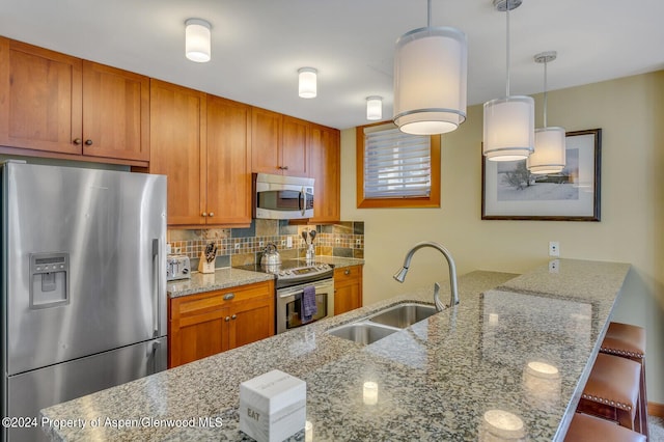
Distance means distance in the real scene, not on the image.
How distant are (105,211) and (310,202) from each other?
1.92 m

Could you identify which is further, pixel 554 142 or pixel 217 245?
pixel 217 245

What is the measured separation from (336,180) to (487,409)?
3.56 meters

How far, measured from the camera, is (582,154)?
8.77ft

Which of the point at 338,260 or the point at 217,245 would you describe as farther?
the point at 338,260

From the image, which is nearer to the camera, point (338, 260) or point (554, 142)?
point (554, 142)

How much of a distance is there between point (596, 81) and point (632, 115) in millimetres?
334

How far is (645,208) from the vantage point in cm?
246

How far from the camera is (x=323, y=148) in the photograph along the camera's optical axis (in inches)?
155

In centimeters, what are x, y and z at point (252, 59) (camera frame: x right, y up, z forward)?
(-48, 97, 225)

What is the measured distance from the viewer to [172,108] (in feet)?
8.79

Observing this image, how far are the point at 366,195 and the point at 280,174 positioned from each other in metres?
0.98

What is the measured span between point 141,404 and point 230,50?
1842 mm

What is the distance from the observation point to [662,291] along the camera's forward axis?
7.97 feet

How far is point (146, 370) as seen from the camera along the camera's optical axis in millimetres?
2199

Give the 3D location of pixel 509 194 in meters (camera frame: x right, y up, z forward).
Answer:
(1.41, 0.21, 2.97)

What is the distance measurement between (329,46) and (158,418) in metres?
1.91

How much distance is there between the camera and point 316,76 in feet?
8.23

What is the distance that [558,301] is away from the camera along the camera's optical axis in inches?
58.5

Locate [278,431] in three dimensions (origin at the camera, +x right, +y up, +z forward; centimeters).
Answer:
(-8, -30, 54)

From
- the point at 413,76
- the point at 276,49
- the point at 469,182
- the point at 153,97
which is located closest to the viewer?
the point at 413,76

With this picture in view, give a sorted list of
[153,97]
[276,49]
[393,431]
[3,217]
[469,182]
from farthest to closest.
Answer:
[469,182] → [153,97] → [276,49] → [3,217] → [393,431]

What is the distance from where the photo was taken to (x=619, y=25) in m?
1.84
